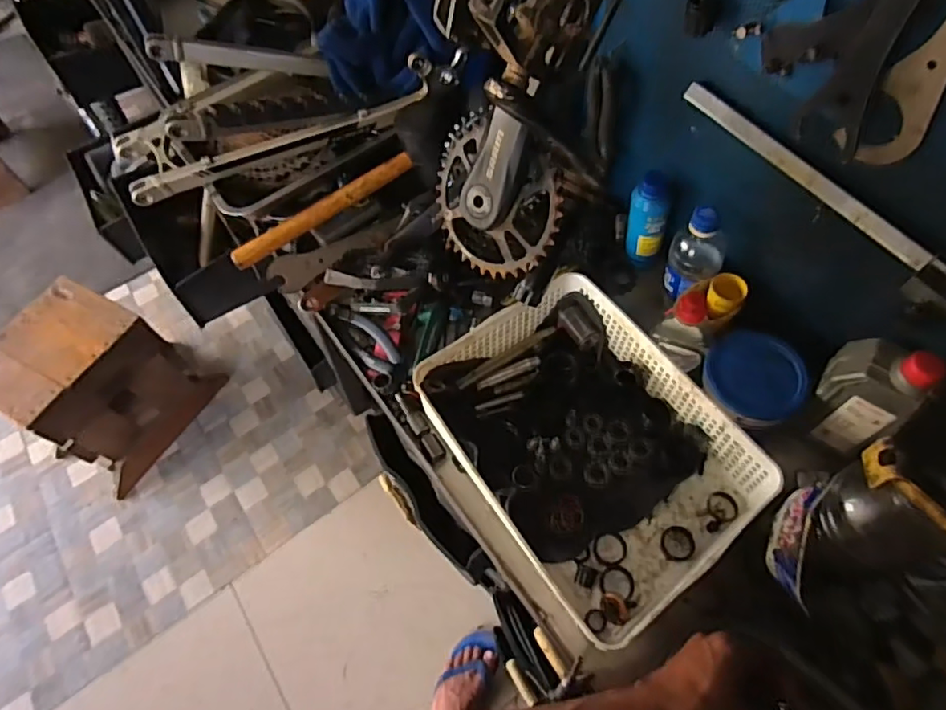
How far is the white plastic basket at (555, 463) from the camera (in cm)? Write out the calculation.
Edge pixels: (474, 328), (701, 576)
True size ≈ 36.7 cm
Size in the image = √((701 − 474)² + (576 − 328)²) = 336 px
Focal length ≈ 580 px
Depth = focal length × true size / size in the image = 580 × 36.7 / 336 = 63.4 cm
